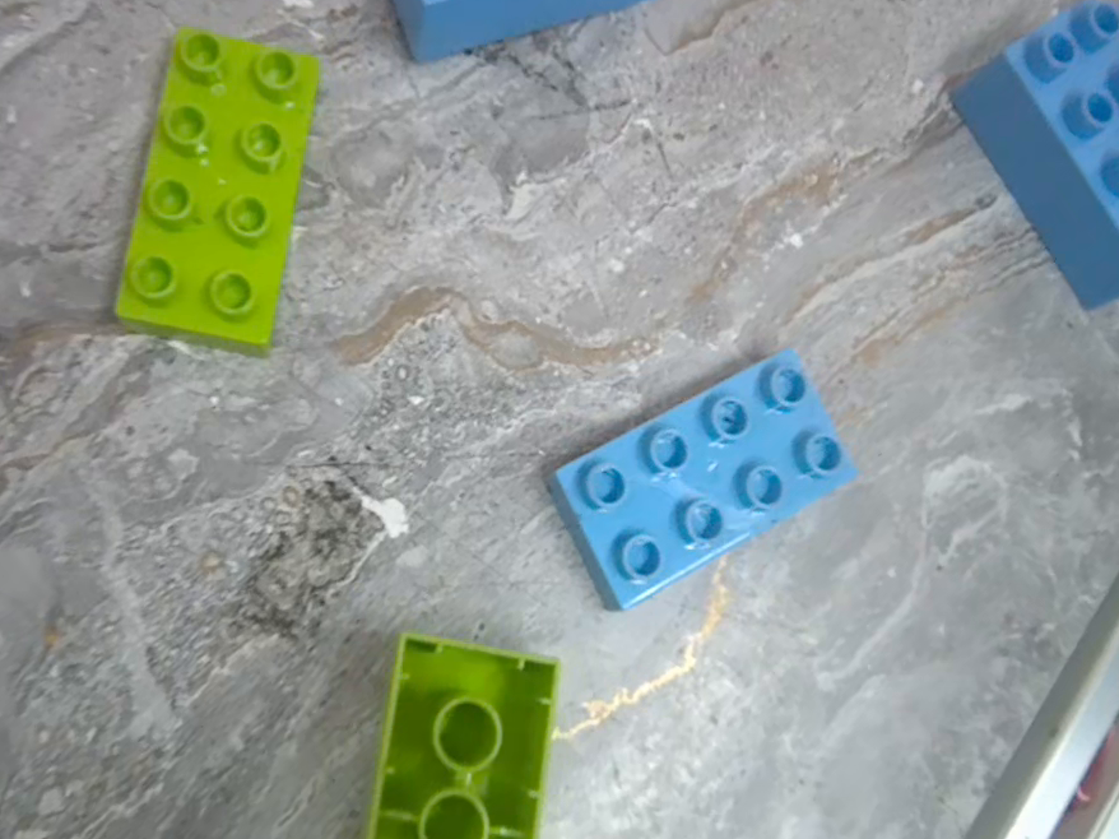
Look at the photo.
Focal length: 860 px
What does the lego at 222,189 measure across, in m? Close to 0.031 m.
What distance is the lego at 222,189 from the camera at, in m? Looks like 0.184 m.
